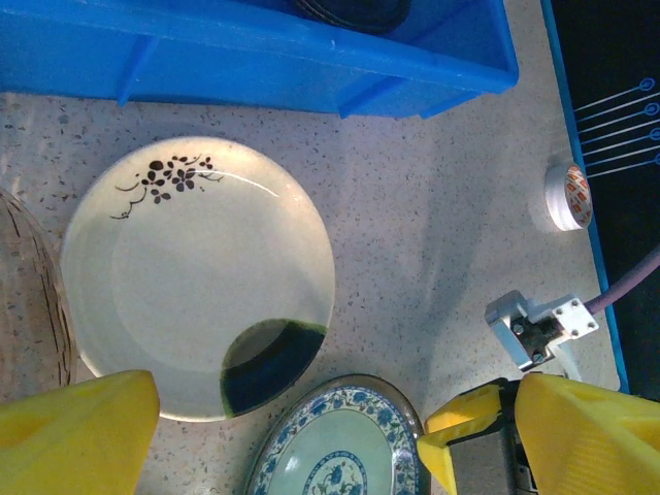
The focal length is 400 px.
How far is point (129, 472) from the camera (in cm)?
8.3
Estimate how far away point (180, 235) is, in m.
0.22
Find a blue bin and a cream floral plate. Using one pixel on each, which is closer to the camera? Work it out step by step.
Blue bin: at (259, 62), depth ≈ 19.1 cm
Cream floral plate: at (197, 268), depth ≈ 22.4 cm
Depths: 19.1 < 22.4
Closer: blue bin
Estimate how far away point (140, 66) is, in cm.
16.5
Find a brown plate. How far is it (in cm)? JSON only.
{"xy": [26, 299], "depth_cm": 17.5}
